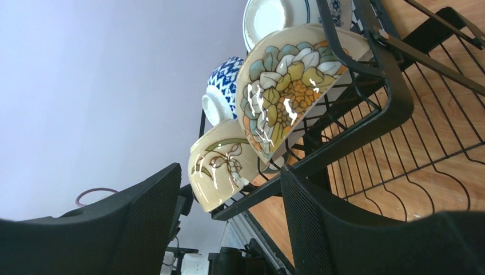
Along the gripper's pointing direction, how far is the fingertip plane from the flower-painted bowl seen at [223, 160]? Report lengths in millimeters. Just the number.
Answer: 51
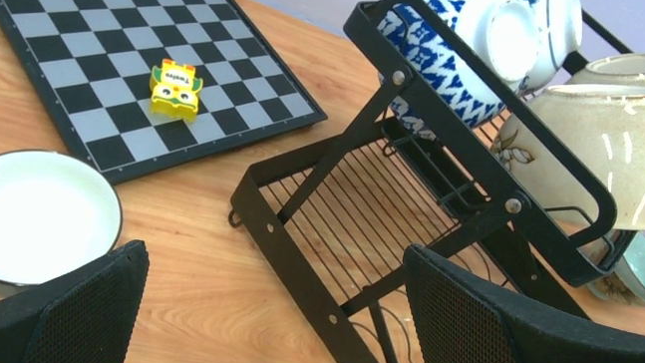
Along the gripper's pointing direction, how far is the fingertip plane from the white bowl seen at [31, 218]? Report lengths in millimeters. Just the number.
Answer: 116
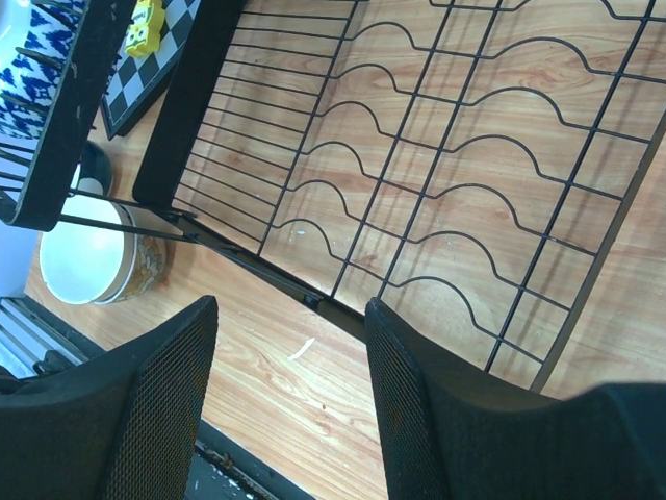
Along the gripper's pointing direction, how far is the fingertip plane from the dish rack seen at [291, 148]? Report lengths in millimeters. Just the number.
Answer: 276
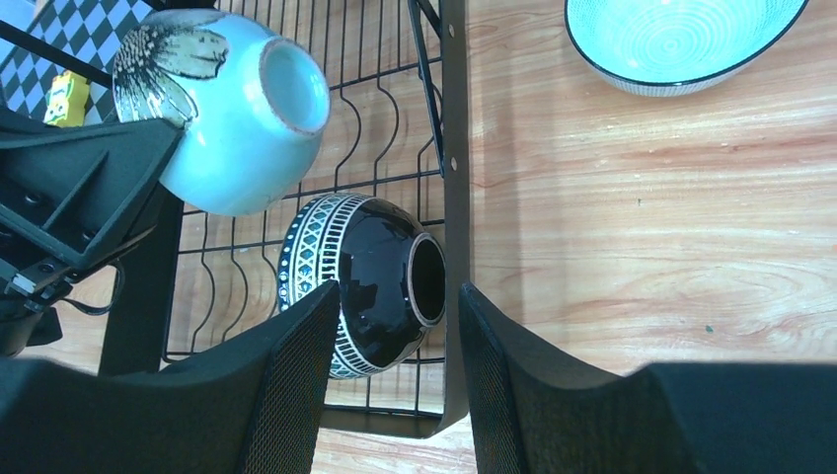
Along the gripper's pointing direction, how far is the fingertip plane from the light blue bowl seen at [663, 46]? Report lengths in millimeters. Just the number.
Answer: 179
